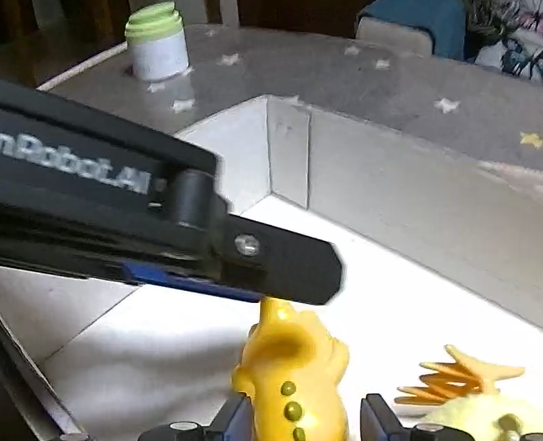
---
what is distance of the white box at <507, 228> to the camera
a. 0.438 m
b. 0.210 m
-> b
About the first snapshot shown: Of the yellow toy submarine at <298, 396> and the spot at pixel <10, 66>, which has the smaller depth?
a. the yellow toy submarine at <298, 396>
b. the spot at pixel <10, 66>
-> a
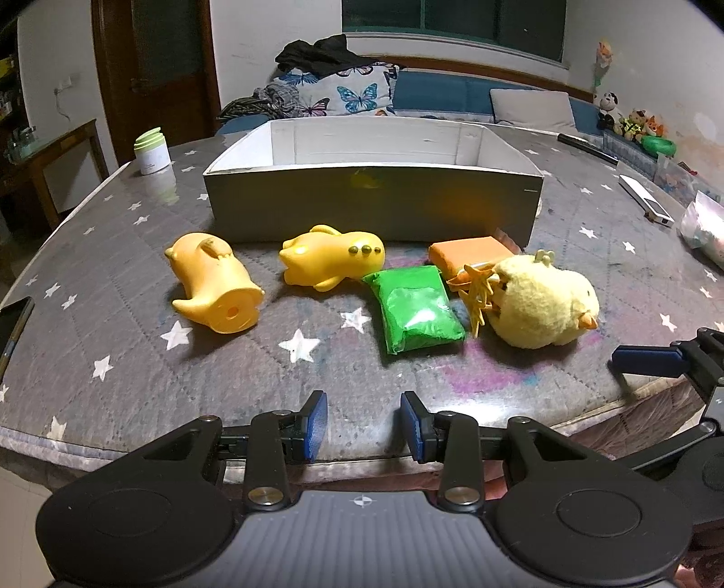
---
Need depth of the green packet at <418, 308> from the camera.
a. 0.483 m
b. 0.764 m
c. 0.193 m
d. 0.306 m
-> c
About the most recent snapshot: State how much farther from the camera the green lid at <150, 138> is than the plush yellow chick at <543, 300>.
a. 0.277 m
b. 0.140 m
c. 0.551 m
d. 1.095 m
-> a
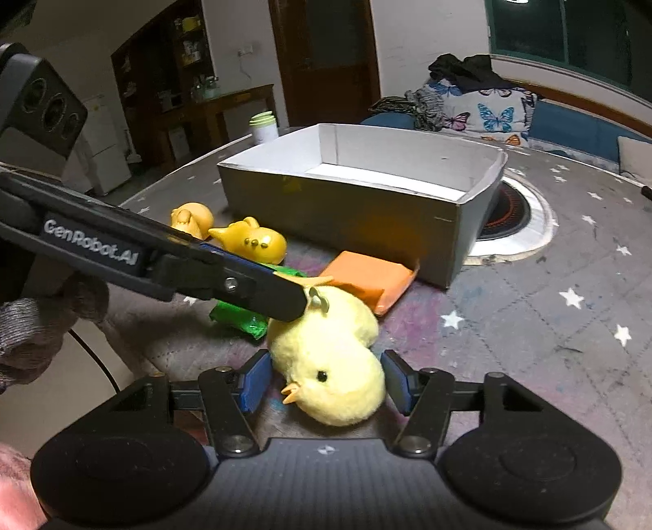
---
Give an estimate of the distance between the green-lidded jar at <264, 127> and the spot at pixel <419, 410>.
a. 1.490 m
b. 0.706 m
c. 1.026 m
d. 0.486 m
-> b
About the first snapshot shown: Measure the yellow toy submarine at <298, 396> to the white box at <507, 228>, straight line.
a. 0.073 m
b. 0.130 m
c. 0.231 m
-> b
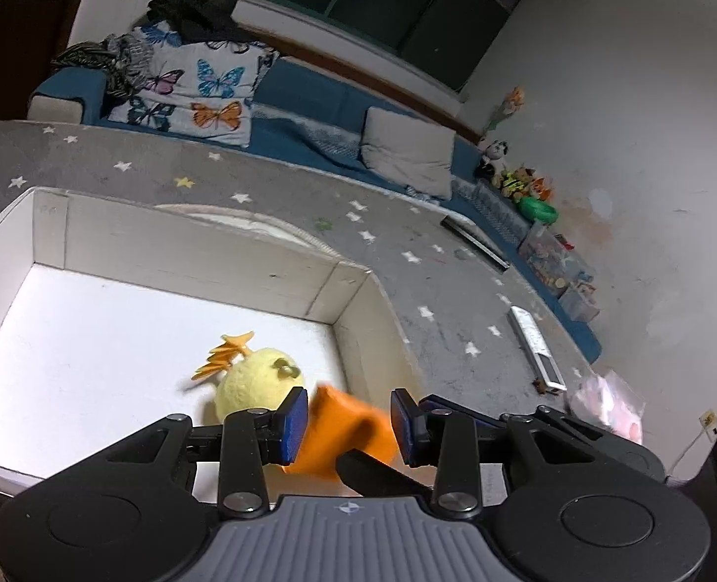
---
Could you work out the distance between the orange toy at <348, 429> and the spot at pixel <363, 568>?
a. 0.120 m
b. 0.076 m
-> a
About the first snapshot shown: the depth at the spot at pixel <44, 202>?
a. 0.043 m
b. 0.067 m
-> b
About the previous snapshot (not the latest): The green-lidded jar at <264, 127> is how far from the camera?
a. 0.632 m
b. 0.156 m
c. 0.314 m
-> a
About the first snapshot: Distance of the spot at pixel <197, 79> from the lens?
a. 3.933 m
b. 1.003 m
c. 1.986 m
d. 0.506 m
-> d
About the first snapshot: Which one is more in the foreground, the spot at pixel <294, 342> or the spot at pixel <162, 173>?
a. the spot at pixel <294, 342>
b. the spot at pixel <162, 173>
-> b
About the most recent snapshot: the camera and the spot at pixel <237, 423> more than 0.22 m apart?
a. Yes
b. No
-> b
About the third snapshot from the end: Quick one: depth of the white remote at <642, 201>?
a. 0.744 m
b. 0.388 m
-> b
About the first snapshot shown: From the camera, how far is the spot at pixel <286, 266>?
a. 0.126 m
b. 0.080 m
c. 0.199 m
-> a
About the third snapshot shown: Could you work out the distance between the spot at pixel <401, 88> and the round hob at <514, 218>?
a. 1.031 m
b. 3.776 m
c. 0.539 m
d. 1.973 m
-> d
